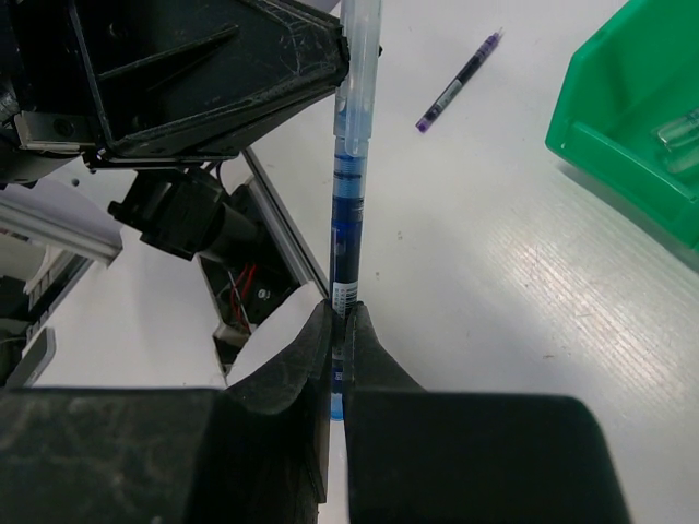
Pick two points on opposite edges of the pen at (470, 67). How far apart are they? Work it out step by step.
Physical size ≈ 12.5 cm
Opposite edges: (419, 130), (502, 30)
Size in pixels = sqrt((502 - 419)^2 + (130 - 30)^2) = 130 px
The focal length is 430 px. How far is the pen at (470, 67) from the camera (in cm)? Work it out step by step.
Distance = focal length * physical size / size in pixels = 430 * 12.5 / 130 = 41.3 cm
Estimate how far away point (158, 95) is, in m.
0.135
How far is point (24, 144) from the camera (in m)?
0.127
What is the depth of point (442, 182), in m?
0.386
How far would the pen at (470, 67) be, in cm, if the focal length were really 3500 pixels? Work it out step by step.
Distance = focal length * physical size / size in pixels = 3500 * 12.5 / 130 = 336.5 cm
